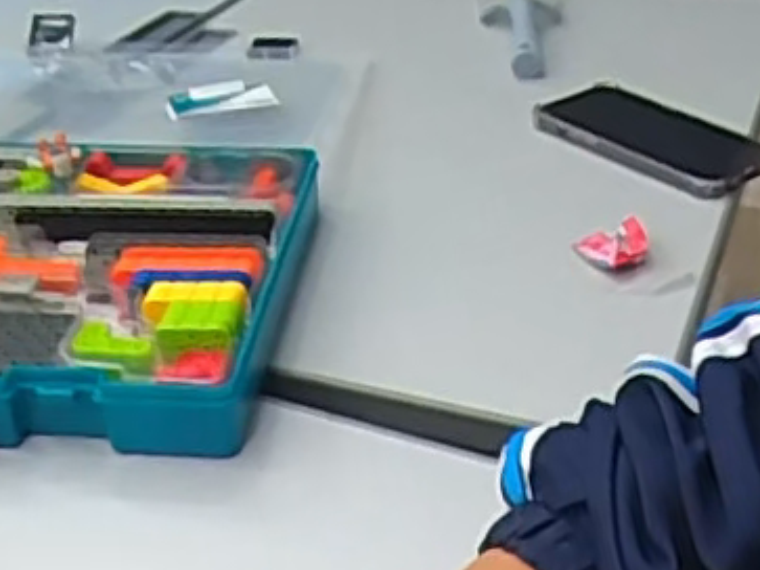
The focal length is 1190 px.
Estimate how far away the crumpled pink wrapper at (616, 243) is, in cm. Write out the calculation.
Edge pixels: (582, 259), (647, 229)
Physical size ≈ 4.1 cm
Apparent size = √((647 - 582)² + (259 - 229)²) = 72 px
Distance from the camera = focal length × physical size / apparent size = 1190 × 4.1 / 72 = 67.8 cm
